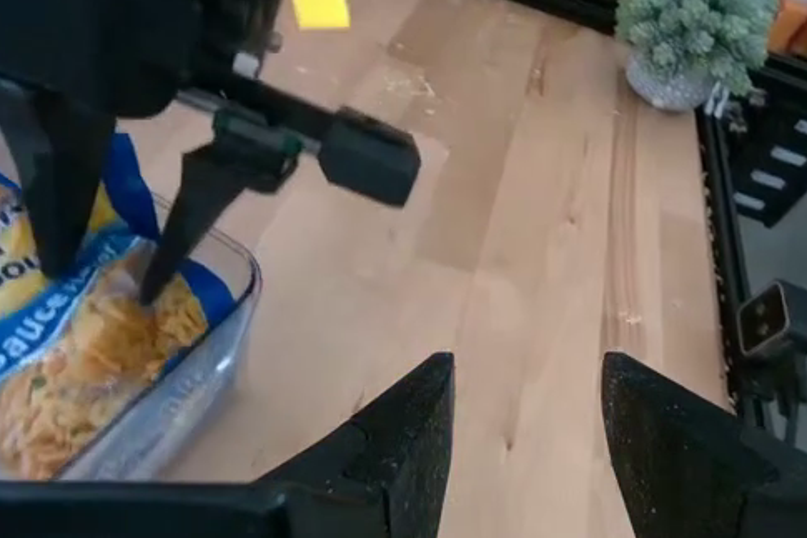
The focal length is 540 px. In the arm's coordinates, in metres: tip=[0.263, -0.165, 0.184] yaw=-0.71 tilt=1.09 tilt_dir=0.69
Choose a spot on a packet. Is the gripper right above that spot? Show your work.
Packet: pixel (55, 347)
Where the gripper would land: below the picture
Gap right in the picture ≈ -0.135 m
Gap up in the picture ≈ 0.049 m
Picture right, in the arm's axes = (cos(yaw), sin(yaw)) = (cos(-0.71), sin(-0.71)) = (0.758, -0.652)
Picture up, in the arm's axes = (-sin(yaw), cos(yaw)) = (0.652, 0.758)
Move = gap right * picture right + gap up * picture up = -0.135 * (0.758, -0.652) + 0.049 * (0.652, 0.758) = (-0.070, 0.125) m
New position = tip + move = (0.263, -0.165) + (-0.070, 0.125) = (0.193, -0.040) m
Distance to move = sqrt((-0.070)^2 + 0.125^2) = 0.143 m
Lined up (within 0.02 m)? 0.143 >= 0.02, so no
